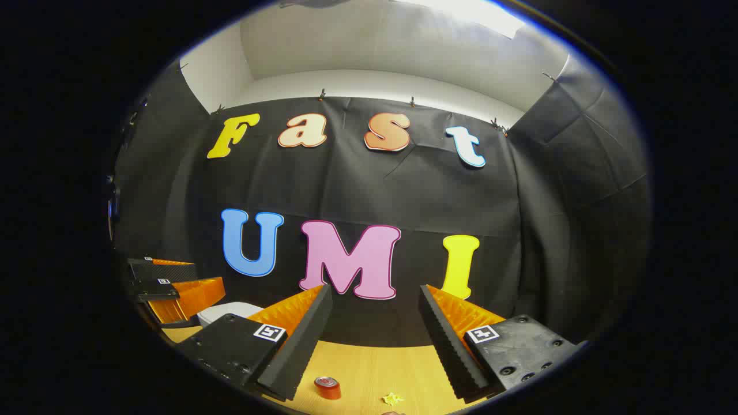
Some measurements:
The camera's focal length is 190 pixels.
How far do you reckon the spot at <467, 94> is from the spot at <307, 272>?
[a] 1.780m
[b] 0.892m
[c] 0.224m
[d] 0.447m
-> a
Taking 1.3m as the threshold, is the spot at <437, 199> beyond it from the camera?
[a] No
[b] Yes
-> a
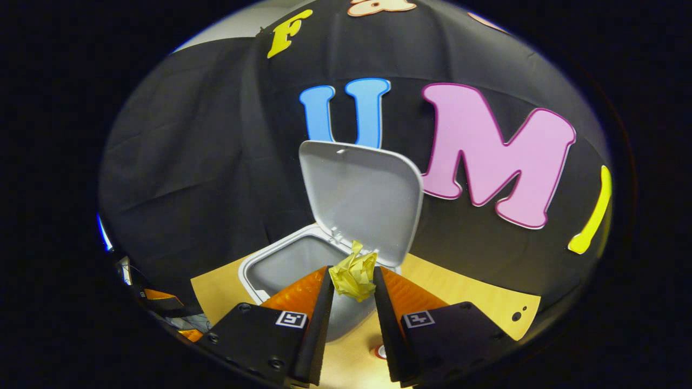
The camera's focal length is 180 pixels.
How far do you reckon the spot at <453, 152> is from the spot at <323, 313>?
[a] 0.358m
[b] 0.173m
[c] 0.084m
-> a
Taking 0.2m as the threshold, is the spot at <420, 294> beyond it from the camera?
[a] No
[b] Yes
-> a
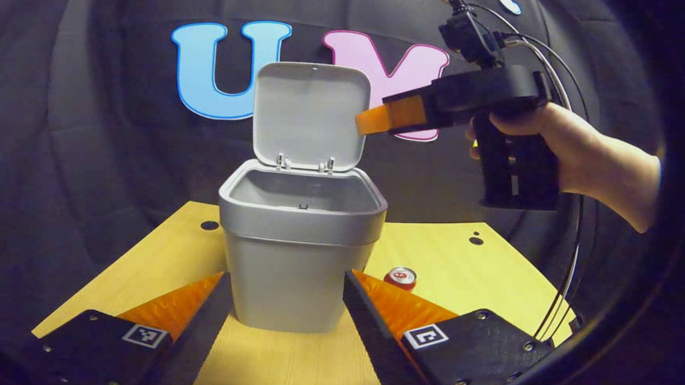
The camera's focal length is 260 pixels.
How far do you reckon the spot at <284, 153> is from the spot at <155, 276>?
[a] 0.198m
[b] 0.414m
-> b
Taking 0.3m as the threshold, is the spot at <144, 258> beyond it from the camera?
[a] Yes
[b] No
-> a
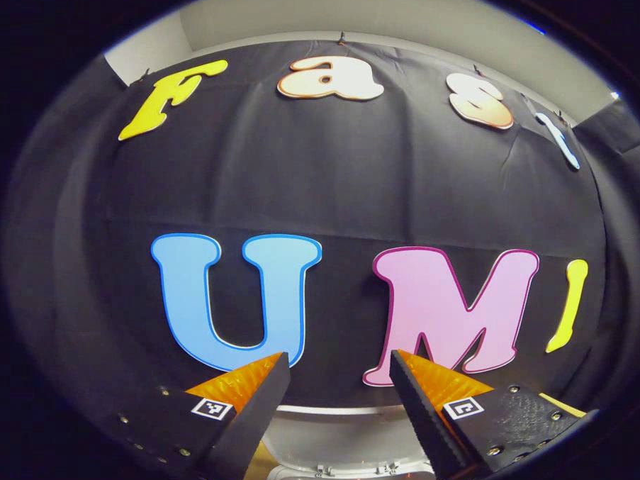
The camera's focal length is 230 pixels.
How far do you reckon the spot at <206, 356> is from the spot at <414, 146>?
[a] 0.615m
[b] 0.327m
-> a
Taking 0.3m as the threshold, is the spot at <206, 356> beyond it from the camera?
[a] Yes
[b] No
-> a
